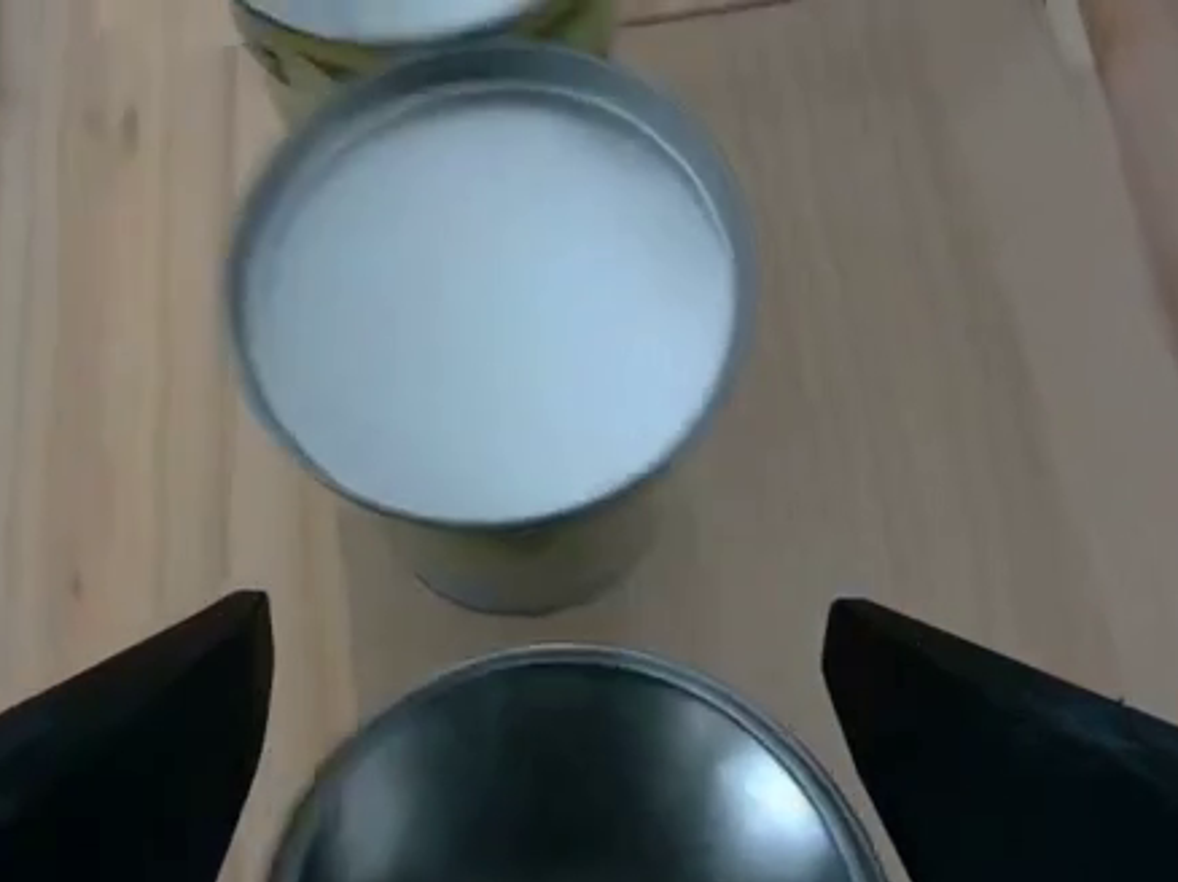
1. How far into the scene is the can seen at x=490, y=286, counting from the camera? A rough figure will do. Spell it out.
Eleven centimetres.
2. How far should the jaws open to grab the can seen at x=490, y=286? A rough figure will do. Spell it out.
Seven centimetres.
